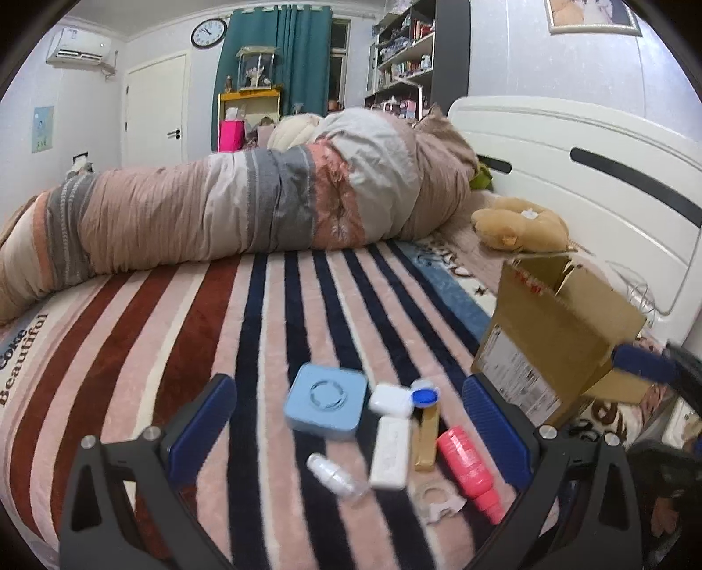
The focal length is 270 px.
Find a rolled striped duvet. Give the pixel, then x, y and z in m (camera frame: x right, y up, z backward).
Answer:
[246, 211], at (-0.218, 0.180, -0.515)

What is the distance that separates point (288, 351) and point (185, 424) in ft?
0.975

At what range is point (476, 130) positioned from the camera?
3.405 ft

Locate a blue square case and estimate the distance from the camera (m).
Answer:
(326, 404), 0.267 m

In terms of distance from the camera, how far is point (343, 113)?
0.609 metres

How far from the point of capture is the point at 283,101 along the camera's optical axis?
2.178 m

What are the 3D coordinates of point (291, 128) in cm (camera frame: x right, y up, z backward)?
(-43.4, 124.0, -166.7)

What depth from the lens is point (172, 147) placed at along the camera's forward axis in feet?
7.221

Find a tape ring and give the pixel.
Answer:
(437, 500)

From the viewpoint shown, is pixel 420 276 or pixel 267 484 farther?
pixel 420 276

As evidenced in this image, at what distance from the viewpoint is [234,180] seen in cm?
49.6

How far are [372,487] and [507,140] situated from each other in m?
1.257

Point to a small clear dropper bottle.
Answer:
(331, 476)

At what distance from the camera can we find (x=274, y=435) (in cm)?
25.1

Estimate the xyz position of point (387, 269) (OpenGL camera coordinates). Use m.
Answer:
(0.084, 0.062, -0.604)

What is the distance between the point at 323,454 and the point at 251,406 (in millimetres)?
101

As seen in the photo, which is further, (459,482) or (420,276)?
(420,276)

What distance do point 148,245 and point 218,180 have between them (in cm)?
20.8

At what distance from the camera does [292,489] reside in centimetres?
20.2

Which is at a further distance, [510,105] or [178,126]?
[178,126]

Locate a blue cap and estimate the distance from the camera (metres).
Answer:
[425, 397], 0.278 metres

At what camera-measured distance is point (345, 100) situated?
94.57 inches

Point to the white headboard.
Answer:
(592,184)
